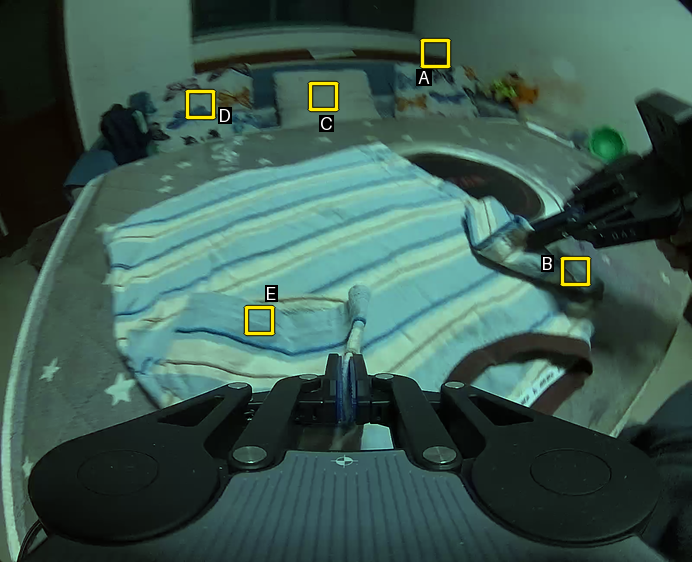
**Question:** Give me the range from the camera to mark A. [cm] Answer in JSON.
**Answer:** {"answer_cm": 233.2}

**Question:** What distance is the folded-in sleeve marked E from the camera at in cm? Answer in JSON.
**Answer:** {"answer_cm": 20.1}

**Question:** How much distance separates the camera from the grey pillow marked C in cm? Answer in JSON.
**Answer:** {"answer_cm": 166.1}

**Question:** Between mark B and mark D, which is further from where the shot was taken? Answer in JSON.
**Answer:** {"answer": "mark D"}

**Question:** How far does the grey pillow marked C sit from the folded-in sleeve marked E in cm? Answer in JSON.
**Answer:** {"answer_cm": 183.8}

